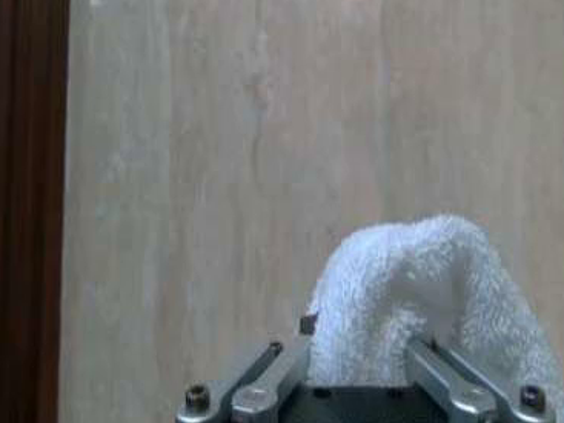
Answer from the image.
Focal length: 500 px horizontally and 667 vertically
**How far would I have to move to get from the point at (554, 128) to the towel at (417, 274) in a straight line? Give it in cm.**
19.2 cm

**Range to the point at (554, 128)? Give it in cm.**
30.2 cm

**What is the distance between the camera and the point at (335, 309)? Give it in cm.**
16.9 cm

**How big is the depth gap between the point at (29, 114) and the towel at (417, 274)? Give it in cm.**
21.7 cm

